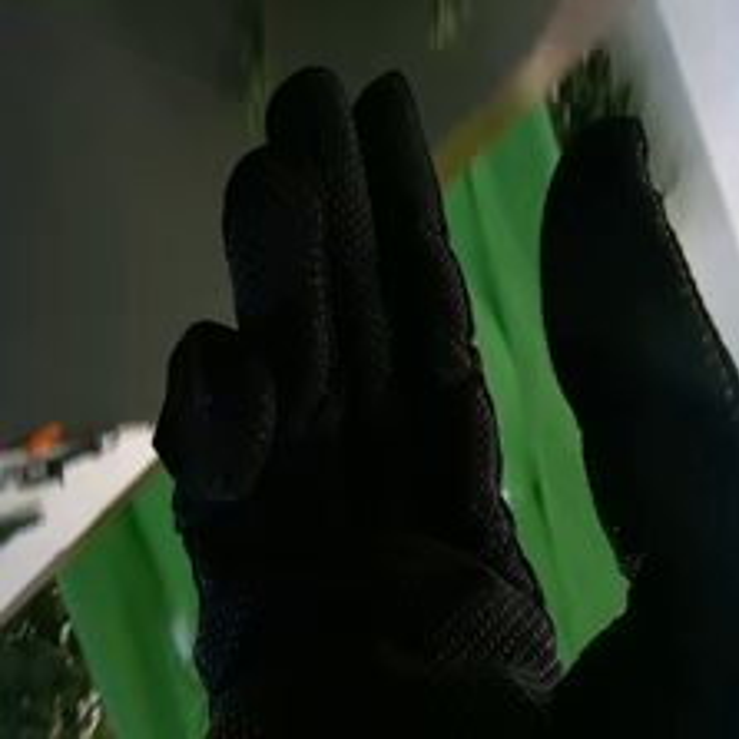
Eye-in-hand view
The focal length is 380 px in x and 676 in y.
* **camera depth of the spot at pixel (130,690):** 1277 mm.
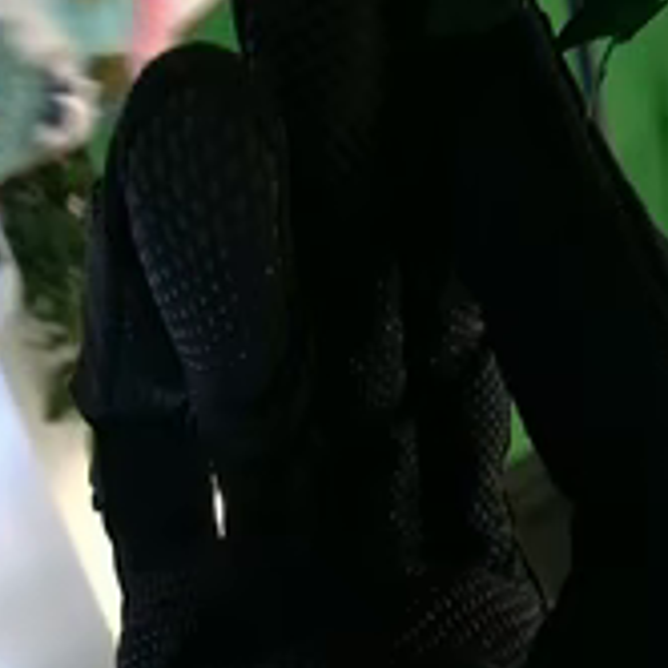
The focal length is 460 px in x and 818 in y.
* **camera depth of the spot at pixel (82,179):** 2576 mm.
